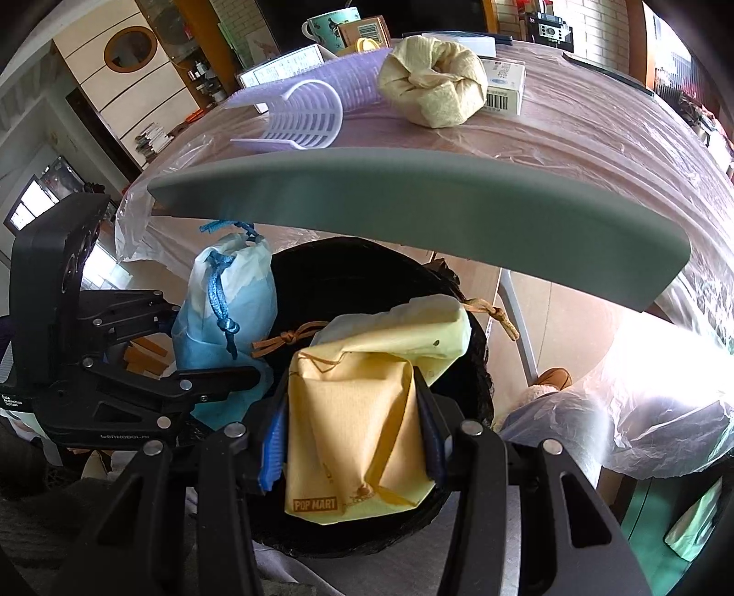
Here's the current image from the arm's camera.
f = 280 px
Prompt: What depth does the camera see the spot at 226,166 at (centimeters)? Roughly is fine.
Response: 11 cm.

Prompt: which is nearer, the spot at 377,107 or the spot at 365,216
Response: The spot at 365,216.

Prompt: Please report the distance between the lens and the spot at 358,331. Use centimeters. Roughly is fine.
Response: 12 cm.

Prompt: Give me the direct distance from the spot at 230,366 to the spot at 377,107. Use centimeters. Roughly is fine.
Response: 18 cm.

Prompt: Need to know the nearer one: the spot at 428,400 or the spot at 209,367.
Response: The spot at 428,400.

